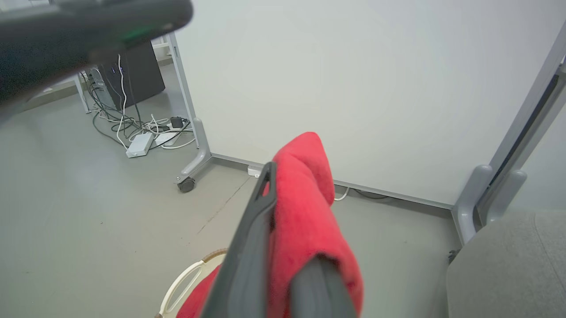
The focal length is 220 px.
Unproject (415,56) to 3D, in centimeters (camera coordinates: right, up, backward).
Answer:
(31.1, 23.3, -48.4)

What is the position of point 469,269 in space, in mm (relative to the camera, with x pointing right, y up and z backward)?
(336, -199, -364)

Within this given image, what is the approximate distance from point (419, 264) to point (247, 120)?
0.690 m

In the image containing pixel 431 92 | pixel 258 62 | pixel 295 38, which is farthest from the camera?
pixel 258 62

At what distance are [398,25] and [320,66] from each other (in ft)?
0.643

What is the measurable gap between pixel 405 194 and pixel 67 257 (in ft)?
3.588

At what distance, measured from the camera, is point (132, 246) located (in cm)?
67.1

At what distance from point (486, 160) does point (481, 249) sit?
1.018 ft

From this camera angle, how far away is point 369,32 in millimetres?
494

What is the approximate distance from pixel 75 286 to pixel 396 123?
3.273 feet

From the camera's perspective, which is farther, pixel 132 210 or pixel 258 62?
pixel 132 210

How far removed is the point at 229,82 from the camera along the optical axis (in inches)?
28.26

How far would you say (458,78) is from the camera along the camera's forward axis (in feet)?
1.558

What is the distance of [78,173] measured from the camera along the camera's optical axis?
1.004 m

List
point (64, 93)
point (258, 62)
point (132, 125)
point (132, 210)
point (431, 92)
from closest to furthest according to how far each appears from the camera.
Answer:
point (431, 92), point (258, 62), point (132, 210), point (132, 125), point (64, 93)

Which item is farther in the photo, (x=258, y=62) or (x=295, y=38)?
(x=258, y=62)

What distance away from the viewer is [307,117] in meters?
0.677

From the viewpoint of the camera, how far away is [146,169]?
1.006 metres

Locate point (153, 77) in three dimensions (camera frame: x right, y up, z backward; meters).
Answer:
(-1.148, 0.722, -1.927)

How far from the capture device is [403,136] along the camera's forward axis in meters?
0.594

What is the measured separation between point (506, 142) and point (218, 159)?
1012mm

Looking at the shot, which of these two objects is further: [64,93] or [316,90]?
[64,93]

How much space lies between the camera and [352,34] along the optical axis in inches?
20.09
